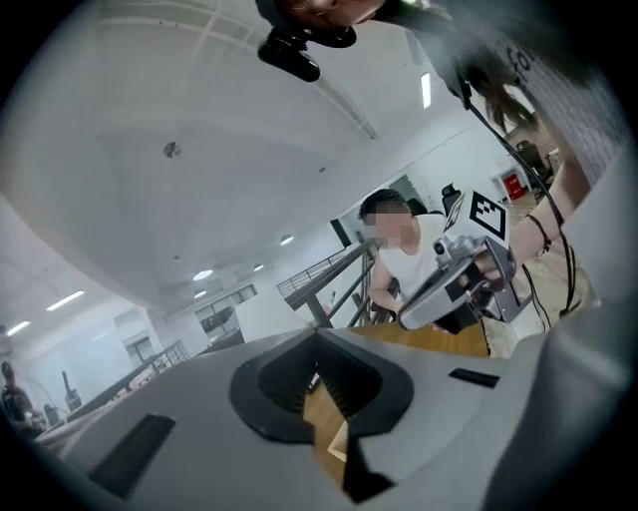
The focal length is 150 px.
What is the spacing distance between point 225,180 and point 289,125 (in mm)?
1596

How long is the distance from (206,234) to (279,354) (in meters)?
4.37

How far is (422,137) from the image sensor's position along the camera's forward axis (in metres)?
3.35

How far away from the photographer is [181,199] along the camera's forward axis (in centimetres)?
213.9

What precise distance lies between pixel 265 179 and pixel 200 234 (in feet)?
6.92

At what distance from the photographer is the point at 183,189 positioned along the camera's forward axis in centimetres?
202.2

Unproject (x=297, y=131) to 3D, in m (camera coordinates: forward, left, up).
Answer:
(2.449, 0.373, 2.421)

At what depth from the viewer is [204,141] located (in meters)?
1.62

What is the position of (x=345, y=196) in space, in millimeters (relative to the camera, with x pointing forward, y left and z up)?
(5211, -1042, 2141)

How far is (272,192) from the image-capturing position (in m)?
3.67

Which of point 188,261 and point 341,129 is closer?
point 341,129

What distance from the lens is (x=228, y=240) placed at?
4.20 meters

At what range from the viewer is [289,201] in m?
4.42

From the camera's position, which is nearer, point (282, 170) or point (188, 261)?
point (282, 170)

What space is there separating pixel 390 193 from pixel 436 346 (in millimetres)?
653

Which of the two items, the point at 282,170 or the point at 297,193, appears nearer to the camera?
the point at 282,170

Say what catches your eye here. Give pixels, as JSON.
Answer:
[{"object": "wooden holder", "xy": [339, 442]}]

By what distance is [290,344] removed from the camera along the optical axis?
82mm
